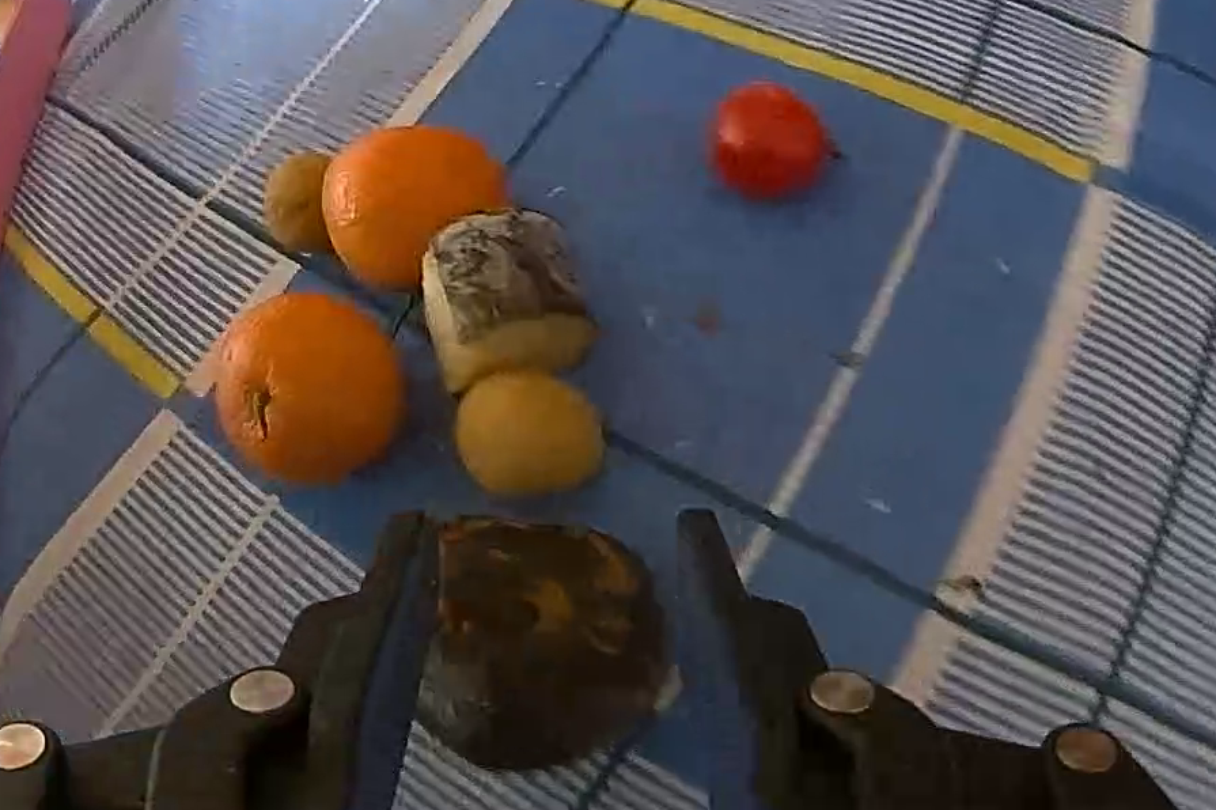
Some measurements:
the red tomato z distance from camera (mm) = 174
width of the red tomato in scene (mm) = 28
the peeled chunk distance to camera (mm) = 157
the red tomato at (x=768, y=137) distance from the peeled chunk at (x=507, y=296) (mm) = 68
